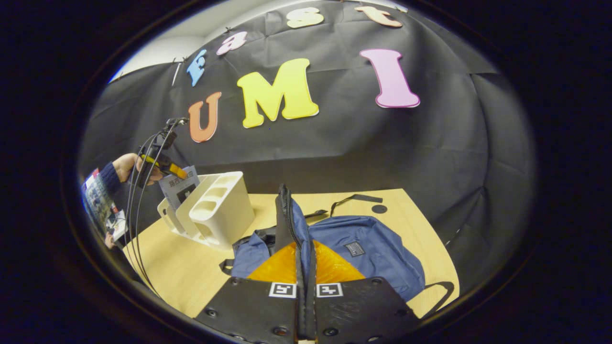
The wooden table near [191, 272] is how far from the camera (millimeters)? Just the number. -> 295
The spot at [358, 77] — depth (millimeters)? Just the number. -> 404
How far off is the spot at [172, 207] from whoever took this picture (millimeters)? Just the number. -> 408
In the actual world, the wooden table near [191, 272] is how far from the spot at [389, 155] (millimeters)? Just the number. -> 802
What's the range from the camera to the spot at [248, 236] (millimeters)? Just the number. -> 429
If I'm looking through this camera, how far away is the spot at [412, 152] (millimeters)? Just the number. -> 471
